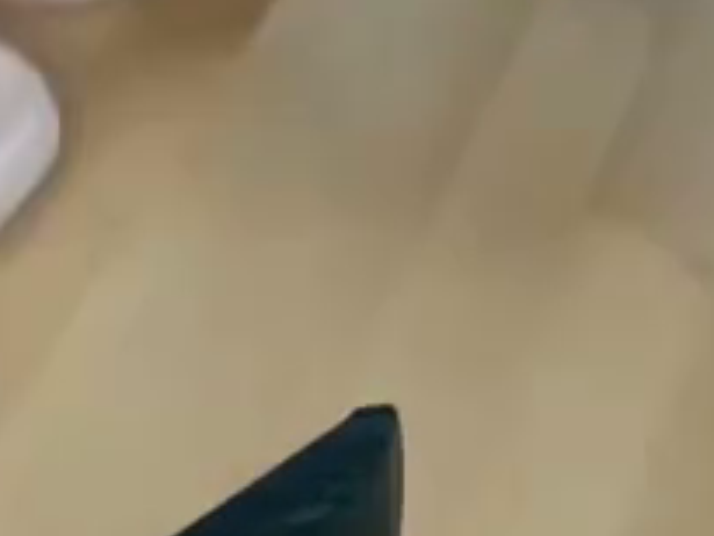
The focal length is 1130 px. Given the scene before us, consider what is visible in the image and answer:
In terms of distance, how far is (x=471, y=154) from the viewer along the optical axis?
39.7 centimetres

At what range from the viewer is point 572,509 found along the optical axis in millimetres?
325

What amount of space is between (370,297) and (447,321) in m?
0.026

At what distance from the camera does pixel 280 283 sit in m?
0.370

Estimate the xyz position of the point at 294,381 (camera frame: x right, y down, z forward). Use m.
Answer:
(-0.018, 0.035, 0.351)

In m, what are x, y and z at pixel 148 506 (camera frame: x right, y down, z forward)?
(-0.059, 0.068, 0.332)

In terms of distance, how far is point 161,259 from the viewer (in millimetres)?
376

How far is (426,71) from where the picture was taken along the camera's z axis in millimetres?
419

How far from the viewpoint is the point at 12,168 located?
379 mm

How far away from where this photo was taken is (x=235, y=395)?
1.147 ft

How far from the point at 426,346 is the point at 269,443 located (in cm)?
5.7

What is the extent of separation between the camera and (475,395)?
13.64 inches

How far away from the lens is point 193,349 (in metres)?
0.358

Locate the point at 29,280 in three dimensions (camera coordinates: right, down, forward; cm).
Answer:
(-10.3, 0.4, 37.4)

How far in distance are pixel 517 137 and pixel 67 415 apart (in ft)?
0.582

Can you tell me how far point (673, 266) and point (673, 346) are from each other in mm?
31

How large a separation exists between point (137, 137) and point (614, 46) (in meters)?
0.180

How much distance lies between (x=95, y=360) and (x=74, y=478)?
1.51 inches
